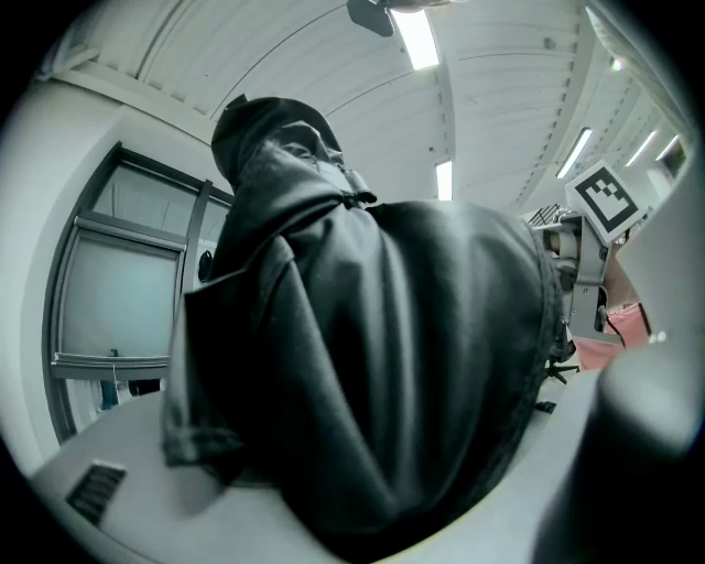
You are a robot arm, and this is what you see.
Less than 2m between the lens and the surface at (x=208, y=210)?
yes
Which of the surface at (x=485, y=155) and the surface at (x=226, y=188) is the camera farther from?
surface at (x=485, y=155)
Of the surface at (x=350, y=132) and the surface at (x=394, y=195), which one is farther from the camera?
surface at (x=394, y=195)
